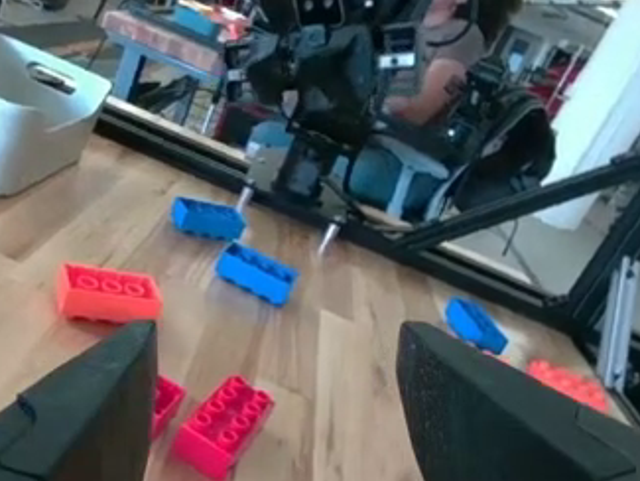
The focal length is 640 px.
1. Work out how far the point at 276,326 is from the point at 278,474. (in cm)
Approx. 16.1cm
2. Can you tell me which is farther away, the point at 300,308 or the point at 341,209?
The point at 341,209
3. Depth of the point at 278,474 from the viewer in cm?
Approx. 34.9cm
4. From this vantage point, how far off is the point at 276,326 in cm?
Approx. 49.8cm
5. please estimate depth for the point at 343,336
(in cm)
Approx. 53.6cm
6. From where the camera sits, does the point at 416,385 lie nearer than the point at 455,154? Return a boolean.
True
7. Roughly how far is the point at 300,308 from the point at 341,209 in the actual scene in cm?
Approx. 23.7cm
